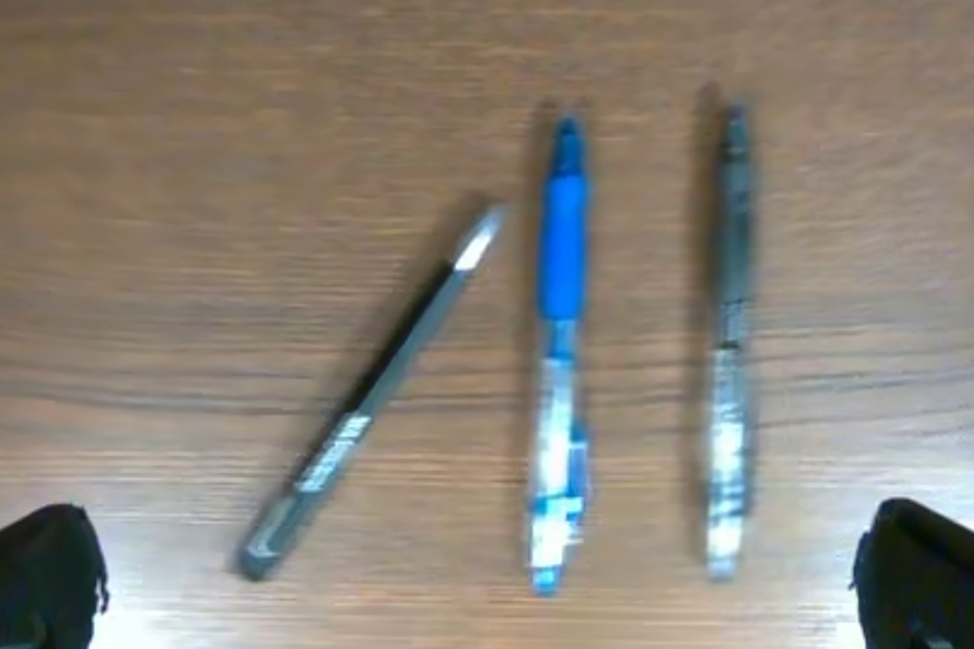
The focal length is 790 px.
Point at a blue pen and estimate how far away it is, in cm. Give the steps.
Location: (555, 510)
Edge pixels: (554, 592), (574, 120)
Span in pixels = √((574 - 554)² + (592 - 120)²) = 472 px
Physical span ≈ 14.3 cm
Distance from the camera = focal length × physical span / span in pixels = 790 × 14.3 / 472 = 23.9 cm
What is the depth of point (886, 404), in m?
0.24
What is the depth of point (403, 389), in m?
0.24
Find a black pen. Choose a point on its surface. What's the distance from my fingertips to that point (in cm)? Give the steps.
Where the fingertips would meet: at (483, 544), depth ≈ 9.5 cm
Black pen: at (266, 546), depth ≈ 24.4 cm
Forward = object depth - fingertip depth = 24.4 - 9.5 = 14.9 cm
Right of the fingertips ≈ -6.9 cm
Down from the fingertips ≈ 5.3 cm
Distance = √(forward² + right² + down²) = √(14.9² + (-6.9)² + 5.3²) = 17.3 cm
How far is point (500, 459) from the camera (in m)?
0.24
